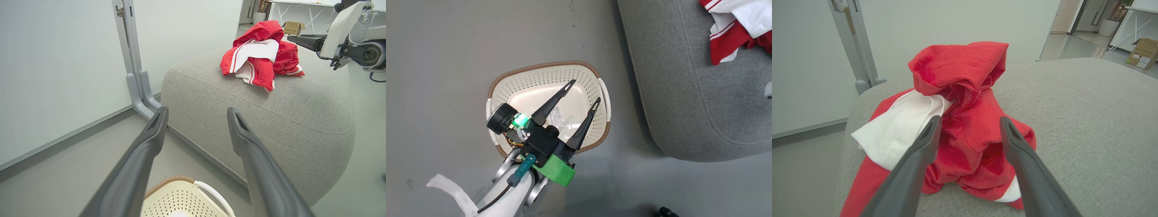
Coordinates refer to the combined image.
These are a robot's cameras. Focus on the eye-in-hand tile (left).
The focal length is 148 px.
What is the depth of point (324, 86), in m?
0.379
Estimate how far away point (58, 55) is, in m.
0.452
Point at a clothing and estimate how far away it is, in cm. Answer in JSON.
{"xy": [259, 57], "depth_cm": 34.5}
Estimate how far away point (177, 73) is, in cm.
48.9
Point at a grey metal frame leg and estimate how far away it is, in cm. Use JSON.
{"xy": [137, 74], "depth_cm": 70.2}
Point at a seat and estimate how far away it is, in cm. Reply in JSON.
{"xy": [271, 102], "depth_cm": 33.4}
